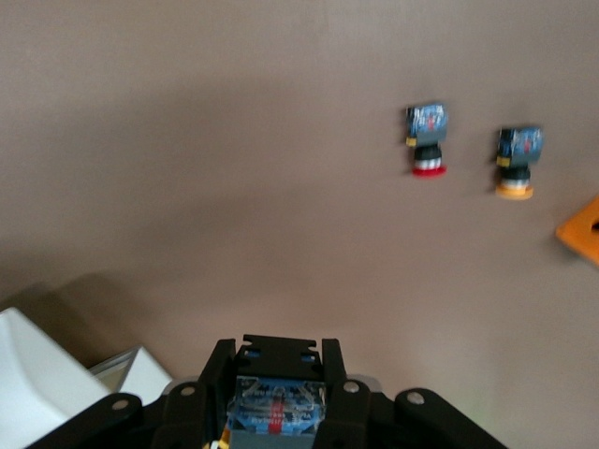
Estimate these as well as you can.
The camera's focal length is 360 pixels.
> What's the distance to the point at (490,326) from the camera position? Measure in centimeters.
about 54.0 centimeters
> For this image, determine the depth of the point at (280,152). Measure in centimeters.
about 40.7 centimeters
> Which is nearer to us in this shot, the point at (498,341) or the point at (66,64)?
the point at (66,64)
> Depth of the point at (403,179) from the viewer? Measure in centimeters.
about 42.9 centimeters
